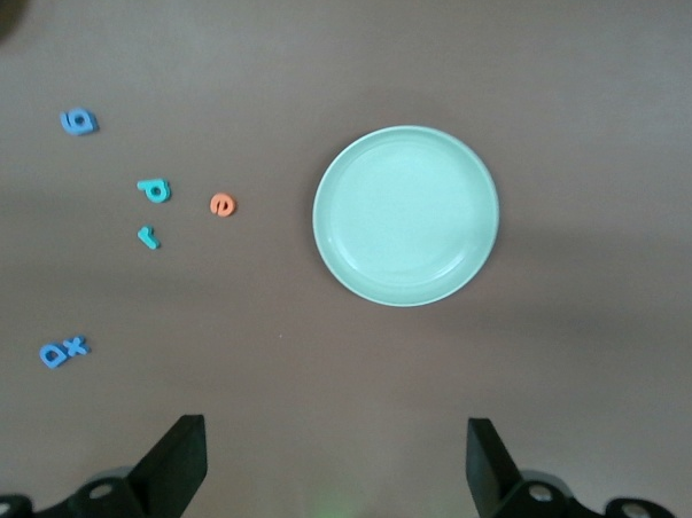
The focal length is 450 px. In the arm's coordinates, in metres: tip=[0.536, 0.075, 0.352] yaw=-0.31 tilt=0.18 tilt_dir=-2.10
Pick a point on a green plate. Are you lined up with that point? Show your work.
Green plate: at (406, 208)
Where the gripper would land: (369, 229)
Error right in the picture ≈ 0.042 m
Error up in the picture ≈ 0.024 m
Picture right, in the arm's axes = (cos(yaw), sin(yaw)) = (cos(-0.31), sin(-0.31)) = (0.952, -0.305)
Picture up, in the arm's axes = (-sin(yaw), cos(yaw)) = (0.305, 0.952)
Move = error right × picture right + error up × picture up = 0.042 × (0.952, -0.305) + 0.024 × (0.305, 0.952) = (0.047, 0.010) m
New position = tip + move = (0.536, 0.075) + (0.047, 0.010) = (0.583, 0.085) m
Distance to move = √(0.047² + 0.010²) = 0.048 m
Lined up (within 0.02 m)? 0.048 ≥ 0.02, so no
